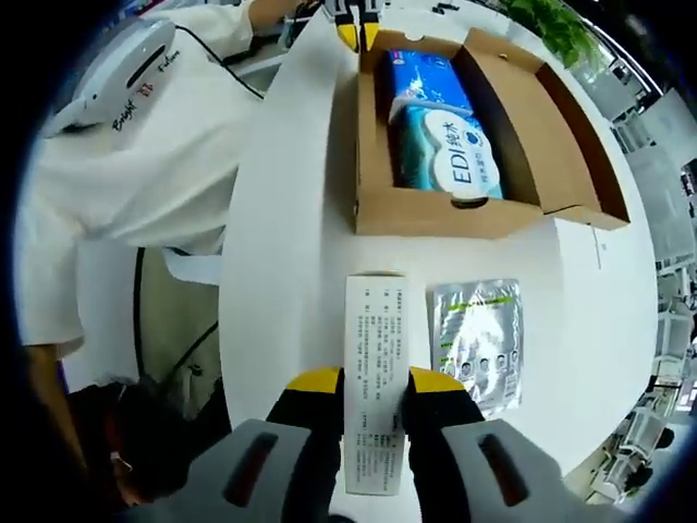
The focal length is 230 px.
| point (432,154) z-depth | 7.2in |
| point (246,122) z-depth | 9.7in |
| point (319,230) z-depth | 8.8in |
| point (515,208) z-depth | 5.7in |
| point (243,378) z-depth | 7.5in |
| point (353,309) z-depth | 3.9in |
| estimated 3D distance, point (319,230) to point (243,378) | 6.9in |
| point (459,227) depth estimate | 7.6in |
